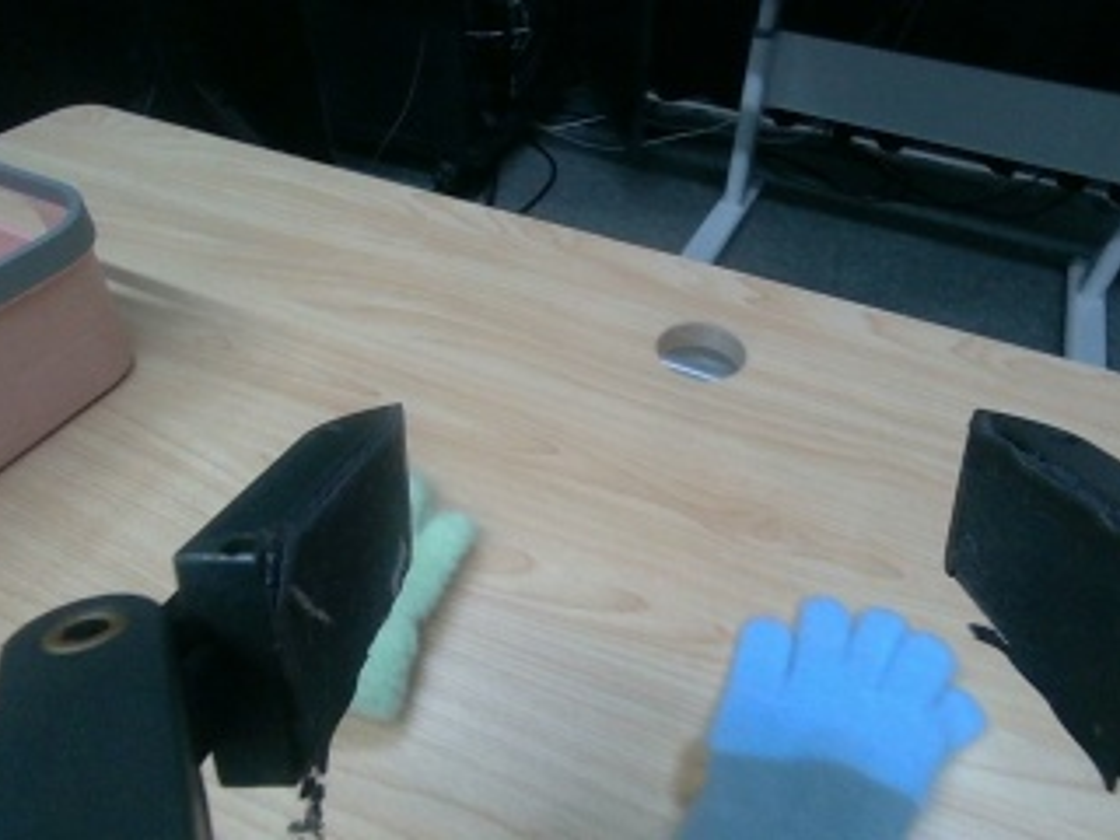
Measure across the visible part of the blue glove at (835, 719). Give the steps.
Real size: about 9.9 cm
Endpoints: (712, 719), (981, 719)
Apparent size = 981 - 712 = 269 px
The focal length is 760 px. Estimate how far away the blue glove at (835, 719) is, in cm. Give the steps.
Distance from the camera = focal length * real size / apparent size = 760 * 9.9 / 269 = 28.0 cm
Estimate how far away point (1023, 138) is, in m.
1.432
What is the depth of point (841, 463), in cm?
36.9
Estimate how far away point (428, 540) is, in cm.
30.2
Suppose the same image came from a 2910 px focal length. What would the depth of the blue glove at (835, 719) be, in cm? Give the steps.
Distance from the camera = focal length * real size / apparent size = 2910 * 9.9 / 269 = 107.1 cm
